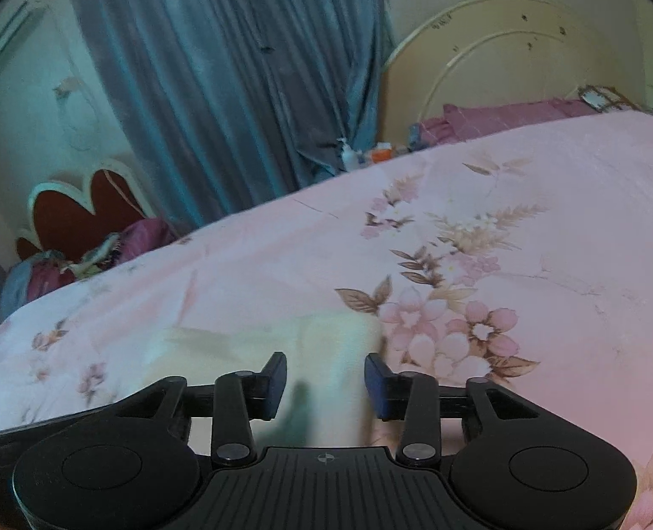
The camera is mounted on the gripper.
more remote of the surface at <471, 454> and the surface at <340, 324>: surface at <340, 324>
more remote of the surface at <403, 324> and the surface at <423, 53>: surface at <423, 53>
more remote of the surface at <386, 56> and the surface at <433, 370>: surface at <386, 56>
